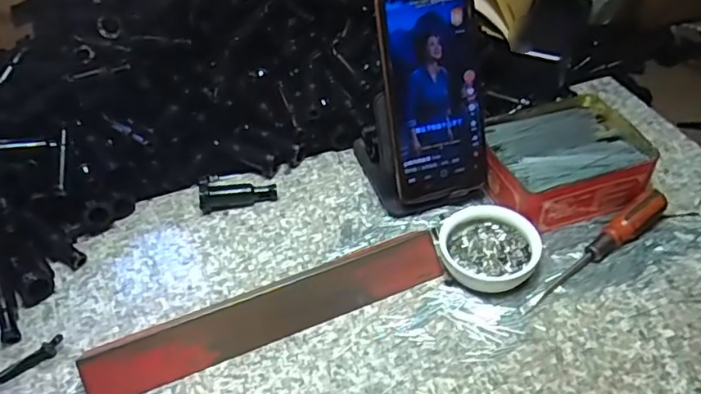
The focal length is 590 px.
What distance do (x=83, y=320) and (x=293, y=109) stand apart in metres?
0.258

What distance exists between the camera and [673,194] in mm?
508

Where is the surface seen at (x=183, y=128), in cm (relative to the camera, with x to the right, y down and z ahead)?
(-15.9, -6.5, 55.7)

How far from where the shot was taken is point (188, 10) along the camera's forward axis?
0.575 metres

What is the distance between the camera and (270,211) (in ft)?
1.700

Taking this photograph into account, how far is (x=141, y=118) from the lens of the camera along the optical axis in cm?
55.2

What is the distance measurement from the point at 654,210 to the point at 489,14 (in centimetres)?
25.7

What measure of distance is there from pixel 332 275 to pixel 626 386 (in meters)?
0.208

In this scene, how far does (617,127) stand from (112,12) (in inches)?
19.25

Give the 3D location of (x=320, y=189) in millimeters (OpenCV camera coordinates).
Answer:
(-27, -7, 535)

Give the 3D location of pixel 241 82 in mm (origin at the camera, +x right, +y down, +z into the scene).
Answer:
(-104, -110, 564)

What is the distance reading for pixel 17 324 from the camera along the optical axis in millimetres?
442

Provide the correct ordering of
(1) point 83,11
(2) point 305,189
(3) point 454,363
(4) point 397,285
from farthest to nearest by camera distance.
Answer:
1. (1) point 83,11
2. (2) point 305,189
3. (4) point 397,285
4. (3) point 454,363

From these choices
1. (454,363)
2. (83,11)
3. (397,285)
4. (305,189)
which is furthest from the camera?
(83,11)

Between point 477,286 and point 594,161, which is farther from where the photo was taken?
point 594,161

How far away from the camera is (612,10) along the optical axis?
70.5cm

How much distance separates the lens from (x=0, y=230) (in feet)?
1.520

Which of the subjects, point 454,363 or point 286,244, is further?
point 286,244

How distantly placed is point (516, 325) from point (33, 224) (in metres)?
0.389

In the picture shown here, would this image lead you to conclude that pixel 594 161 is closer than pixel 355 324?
No

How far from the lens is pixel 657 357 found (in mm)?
393

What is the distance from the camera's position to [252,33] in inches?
22.88

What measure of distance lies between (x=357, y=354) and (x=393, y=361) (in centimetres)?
2.5
